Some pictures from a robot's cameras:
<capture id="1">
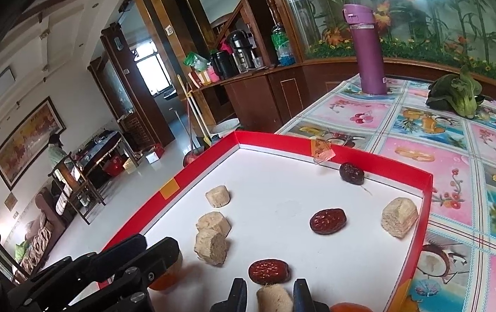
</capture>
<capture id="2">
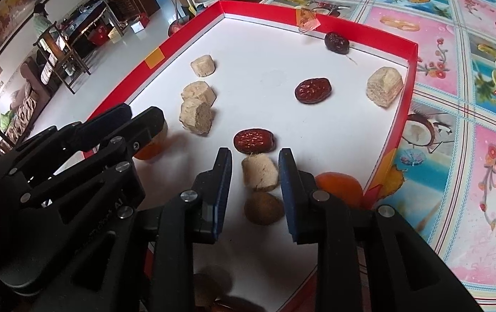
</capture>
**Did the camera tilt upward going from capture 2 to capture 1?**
yes

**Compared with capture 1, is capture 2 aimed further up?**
no

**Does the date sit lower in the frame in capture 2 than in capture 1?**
no

